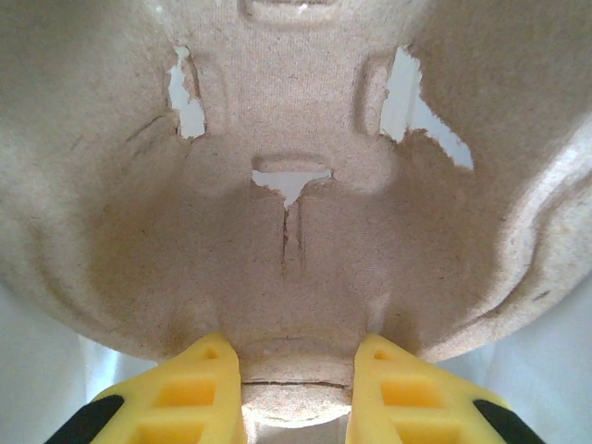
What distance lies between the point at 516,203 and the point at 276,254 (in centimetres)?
5.3

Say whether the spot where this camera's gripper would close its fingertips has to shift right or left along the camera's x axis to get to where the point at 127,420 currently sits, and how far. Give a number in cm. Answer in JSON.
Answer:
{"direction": "left", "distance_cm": 2.7}

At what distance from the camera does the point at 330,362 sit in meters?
0.082

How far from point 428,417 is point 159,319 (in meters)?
0.062

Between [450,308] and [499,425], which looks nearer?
[499,425]

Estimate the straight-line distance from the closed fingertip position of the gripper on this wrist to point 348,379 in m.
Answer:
0.026

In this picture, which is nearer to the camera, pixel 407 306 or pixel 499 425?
pixel 499 425

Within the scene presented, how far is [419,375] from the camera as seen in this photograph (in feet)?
0.233

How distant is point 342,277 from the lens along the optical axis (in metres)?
0.090

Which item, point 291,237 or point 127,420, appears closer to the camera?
point 127,420

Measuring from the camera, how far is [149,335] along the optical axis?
0.286 ft

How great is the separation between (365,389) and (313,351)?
0.061ft

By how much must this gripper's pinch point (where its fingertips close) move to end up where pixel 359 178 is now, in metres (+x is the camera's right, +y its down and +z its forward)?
(0.017, -0.046, 0.002)

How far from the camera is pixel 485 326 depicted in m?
0.082

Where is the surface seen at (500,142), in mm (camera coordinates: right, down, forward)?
(38, -15, 66)

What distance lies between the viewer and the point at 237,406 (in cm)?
6.2

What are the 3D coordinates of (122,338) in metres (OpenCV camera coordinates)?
(-0.040, 0.027, 0.086)

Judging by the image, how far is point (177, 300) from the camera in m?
0.088

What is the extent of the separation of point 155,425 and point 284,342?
3.3 cm

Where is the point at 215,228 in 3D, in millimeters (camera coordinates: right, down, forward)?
(-19, 1, 92)

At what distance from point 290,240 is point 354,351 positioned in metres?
0.030

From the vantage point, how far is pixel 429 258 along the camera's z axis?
8.7 centimetres

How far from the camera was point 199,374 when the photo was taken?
0.237 feet
